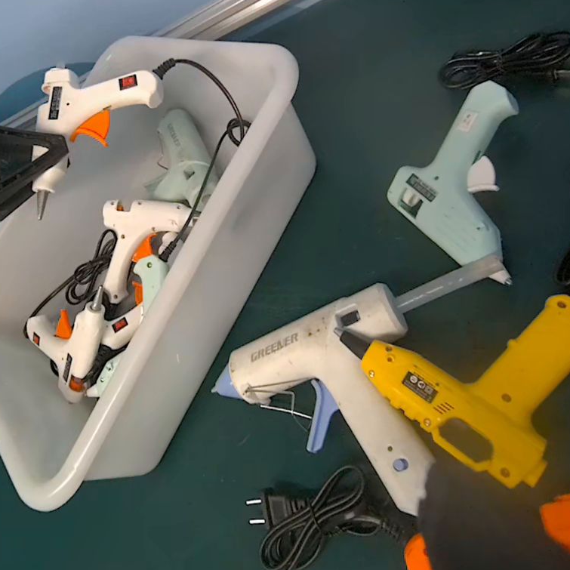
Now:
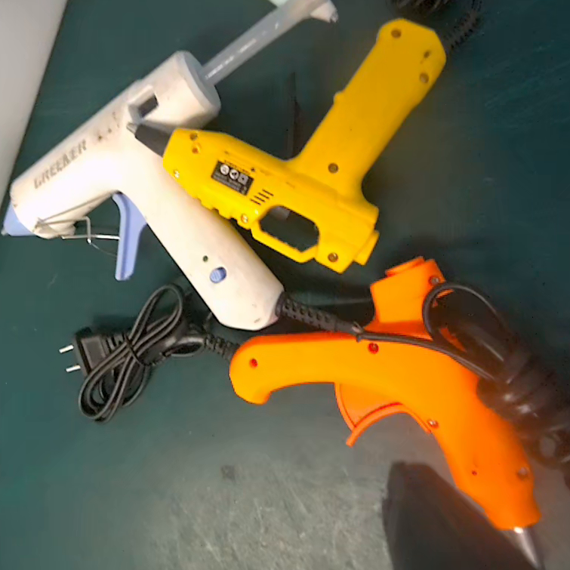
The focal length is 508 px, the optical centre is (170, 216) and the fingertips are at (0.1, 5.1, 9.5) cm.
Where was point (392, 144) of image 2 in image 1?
[558, 390]
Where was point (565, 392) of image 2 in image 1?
out of view
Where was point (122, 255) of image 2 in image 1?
[314, 431]
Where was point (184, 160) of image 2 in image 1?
[379, 365]
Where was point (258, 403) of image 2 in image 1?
out of view
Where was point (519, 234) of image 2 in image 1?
out of view
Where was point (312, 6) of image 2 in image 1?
[490, 271]
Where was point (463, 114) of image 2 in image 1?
out of view
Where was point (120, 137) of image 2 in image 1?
[326, 337]
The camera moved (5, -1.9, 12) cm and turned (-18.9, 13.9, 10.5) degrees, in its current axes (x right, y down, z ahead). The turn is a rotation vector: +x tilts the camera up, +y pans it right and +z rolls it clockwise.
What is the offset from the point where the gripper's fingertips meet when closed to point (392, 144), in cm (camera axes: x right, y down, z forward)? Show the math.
In image 1: (558, 390)
Lens distortion: small, but non-square pixels can throw off triangulation
Depth ≈ 25.5 cm
Right of the camera ≈ 11.1 cm
Down from the camera ≈ -3.4 cm
From the fingertips = (right, down, depth) - fingertips = (11.1, -3.4, 25.5) - (0.1, 5.1, 9.5) = (11.0, -8.5, 16.0) cm
Between the fingers? no
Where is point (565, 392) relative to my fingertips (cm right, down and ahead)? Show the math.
In image 1: out of view, so can't triangulate
Depth ≈ 18.6 cm
Right of the camera ≈ 14.5 cm
Down from the camera ≈ 6.1 cm
From the fingertips = (right, down, depth) - fingertips = (14.5, 6.1, 18.6) - (0.1, 5.1, 9.5) = (14.4, 1.0, 9.1) cm
Between the fingers? no
